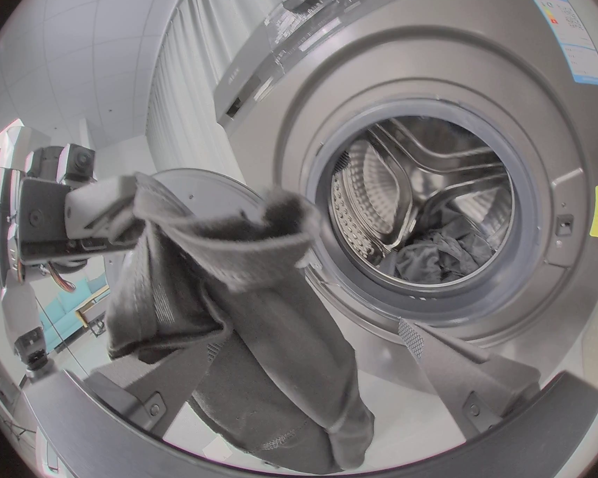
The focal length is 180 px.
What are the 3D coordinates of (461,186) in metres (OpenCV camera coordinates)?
(0.388, -0.124, 0.327)

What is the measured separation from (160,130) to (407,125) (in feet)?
11.076

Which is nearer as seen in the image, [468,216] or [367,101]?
[367,101]

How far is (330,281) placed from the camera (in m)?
0.369

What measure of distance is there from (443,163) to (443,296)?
0.300 m

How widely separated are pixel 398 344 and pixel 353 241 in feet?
1.018

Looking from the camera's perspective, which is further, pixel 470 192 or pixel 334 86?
pixel 470 192

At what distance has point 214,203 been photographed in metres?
0.290

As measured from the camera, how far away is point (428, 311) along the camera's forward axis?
0.246 m

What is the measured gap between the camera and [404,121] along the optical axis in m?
0.359

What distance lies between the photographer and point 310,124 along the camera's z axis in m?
0.224

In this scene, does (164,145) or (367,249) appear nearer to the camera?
(367,249)

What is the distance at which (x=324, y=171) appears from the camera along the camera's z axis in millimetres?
251

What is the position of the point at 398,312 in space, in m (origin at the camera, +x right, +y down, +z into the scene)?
(0.171, 0.131, 0.280)

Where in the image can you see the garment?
(254, 326)

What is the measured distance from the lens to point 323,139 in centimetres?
22.1

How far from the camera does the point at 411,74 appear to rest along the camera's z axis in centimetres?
11.7

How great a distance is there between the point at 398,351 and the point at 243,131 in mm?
544
